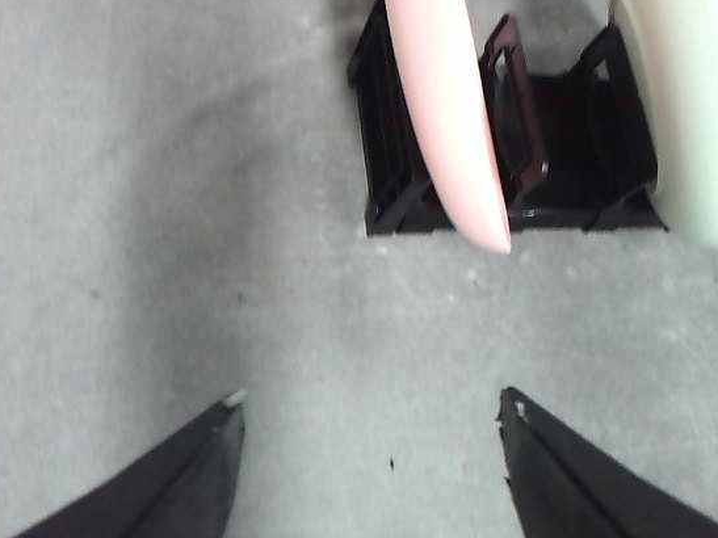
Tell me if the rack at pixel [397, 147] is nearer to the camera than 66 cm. Yep.
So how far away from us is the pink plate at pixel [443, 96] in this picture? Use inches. Somewhere near 9.2 in.
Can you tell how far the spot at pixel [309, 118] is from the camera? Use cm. Approximately 37.7 cm.
